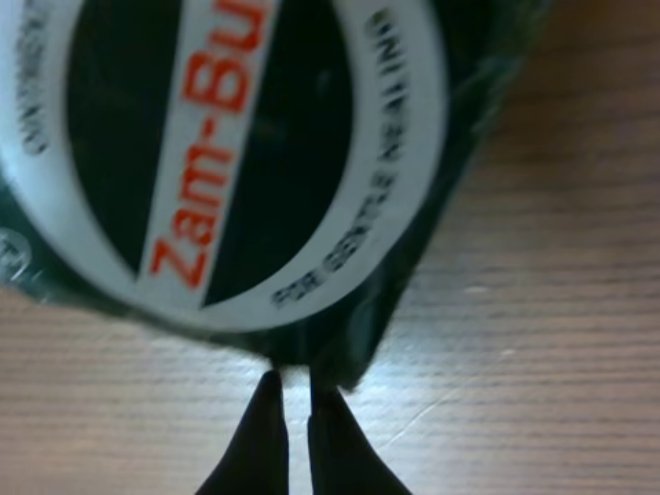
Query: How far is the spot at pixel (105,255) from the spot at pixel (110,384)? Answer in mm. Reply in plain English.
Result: roughly 58 millimeters
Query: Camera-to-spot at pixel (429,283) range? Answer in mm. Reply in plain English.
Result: Depth: 91 millimeters.
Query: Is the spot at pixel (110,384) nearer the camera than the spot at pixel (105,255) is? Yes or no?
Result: No.
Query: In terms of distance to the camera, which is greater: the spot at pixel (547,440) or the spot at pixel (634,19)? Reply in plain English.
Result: That's the spot at pixel (547,440).
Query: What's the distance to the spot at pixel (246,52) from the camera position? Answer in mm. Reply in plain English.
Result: Maybe 52 millimeters.
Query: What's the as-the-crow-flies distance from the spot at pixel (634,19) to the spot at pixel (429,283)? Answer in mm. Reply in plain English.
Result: About 53 millimeters apart.
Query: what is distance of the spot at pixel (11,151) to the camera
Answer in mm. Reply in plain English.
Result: About 53 millimeters from the camera.
